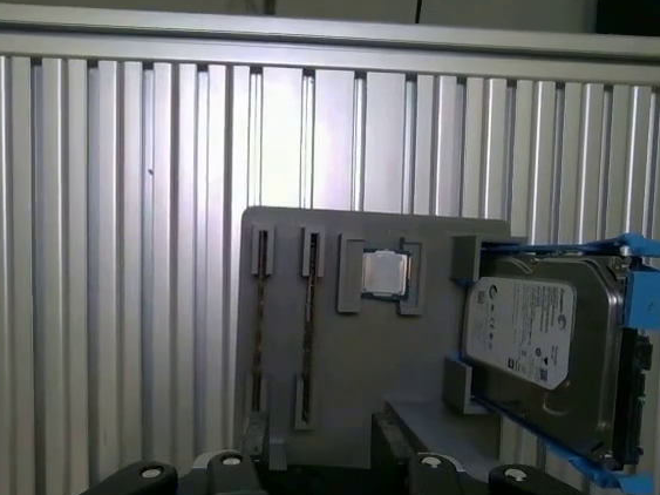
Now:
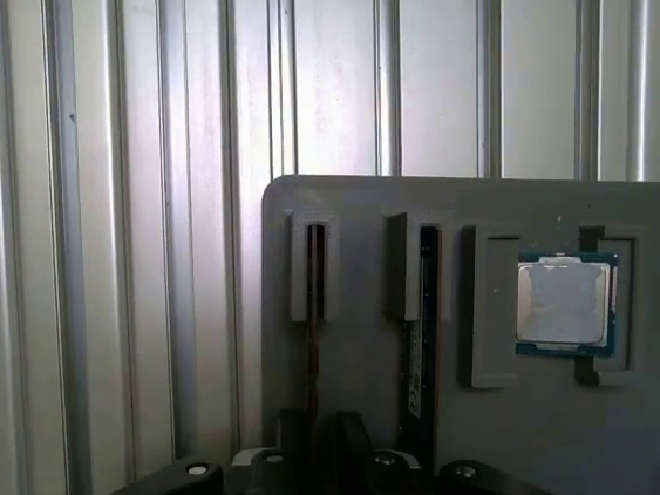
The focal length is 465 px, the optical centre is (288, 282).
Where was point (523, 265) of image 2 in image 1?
[366, 254]
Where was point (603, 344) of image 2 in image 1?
[402, 294]
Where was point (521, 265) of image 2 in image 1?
[365, 254]
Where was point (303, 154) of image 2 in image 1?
[262, 195]
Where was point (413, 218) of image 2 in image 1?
[308, 229]
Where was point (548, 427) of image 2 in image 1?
[379, 336]
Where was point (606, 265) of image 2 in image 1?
[405, 256]
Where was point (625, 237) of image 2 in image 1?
[416, 242]
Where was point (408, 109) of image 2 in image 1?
[316, 175]
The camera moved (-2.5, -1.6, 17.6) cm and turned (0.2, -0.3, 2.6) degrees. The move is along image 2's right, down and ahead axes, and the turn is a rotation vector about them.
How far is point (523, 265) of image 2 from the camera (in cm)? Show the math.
Match in image 1: (366, 254)
Lens distortion: small
Without the rotation = (366, 254) rotated by (-0.2, 0.3, -2.6) degrees = (367, 252)
Shift in x = 367 - 523 = -156 px
Pixels from centre = 367 - 288 = 79 px
Depth = (focal length * move right - pixels from centre * move ahead) / shift = (465 * (-2.5) - 79 * 17.6) / (-156) = (-1162.5 - 1390.4) / (-156) = -2552.9 / (-156) = 16.4 cm
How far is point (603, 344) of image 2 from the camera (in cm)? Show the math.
Match in image 1: (402, 294)
Lens distortion: small
Without the rotation = (402, 294) rotated by (-0.2, 0.3, -2.6) degrees = (405, 290)
Shift in x = 405 - 603 = -198 px
Pixels from centre = 405 - 288 = 117 px
Depth = (focal length * move right - pixels from centre * move ahead) / shift = (465 * (-2.5) - 117 * 17.6) / (-198) = (-1162.5 - 2059.2) / (-198) = -3221.7 / (-198) = 16.3 cm
